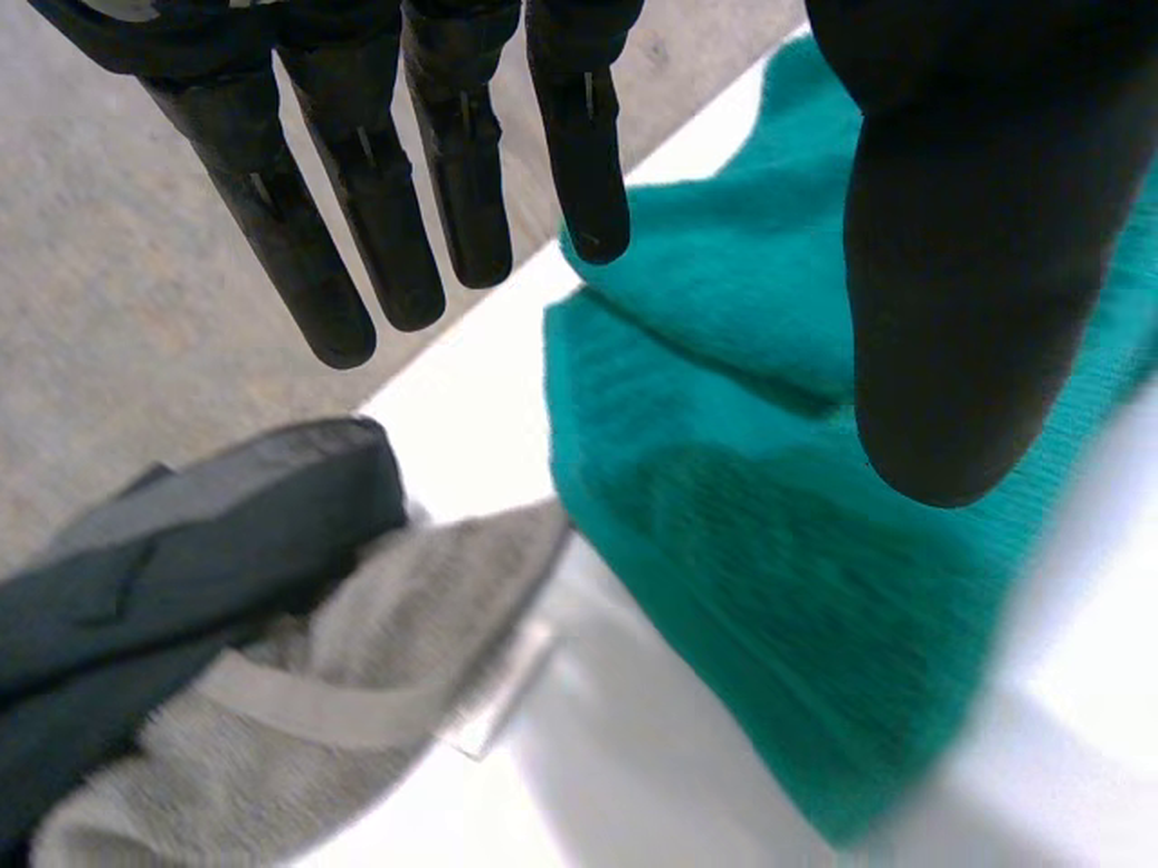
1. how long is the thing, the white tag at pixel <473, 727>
46 mm
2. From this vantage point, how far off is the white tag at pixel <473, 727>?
209 mm
